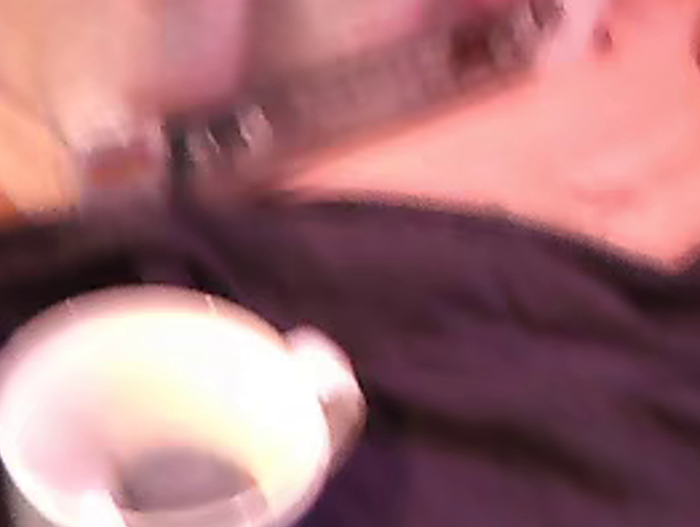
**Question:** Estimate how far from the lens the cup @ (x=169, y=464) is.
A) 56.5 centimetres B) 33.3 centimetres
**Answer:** B

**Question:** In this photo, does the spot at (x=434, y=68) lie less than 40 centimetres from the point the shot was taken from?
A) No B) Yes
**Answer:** A

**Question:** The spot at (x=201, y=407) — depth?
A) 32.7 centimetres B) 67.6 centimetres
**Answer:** A

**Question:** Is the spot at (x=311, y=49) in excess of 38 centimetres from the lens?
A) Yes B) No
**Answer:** A

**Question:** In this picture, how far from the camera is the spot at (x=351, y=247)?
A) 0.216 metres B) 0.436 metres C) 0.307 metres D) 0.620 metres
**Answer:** B

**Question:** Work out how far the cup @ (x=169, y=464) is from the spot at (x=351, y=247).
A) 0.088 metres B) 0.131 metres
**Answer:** B

